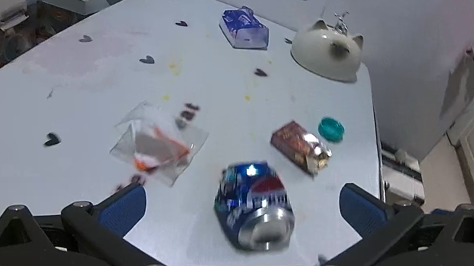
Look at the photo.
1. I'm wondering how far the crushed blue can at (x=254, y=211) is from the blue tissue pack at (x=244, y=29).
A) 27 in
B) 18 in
B)
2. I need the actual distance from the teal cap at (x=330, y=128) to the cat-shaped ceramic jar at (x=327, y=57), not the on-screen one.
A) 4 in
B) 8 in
B)
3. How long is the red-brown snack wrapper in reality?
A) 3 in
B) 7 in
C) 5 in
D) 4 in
D)
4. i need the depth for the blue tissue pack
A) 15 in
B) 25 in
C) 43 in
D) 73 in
B)
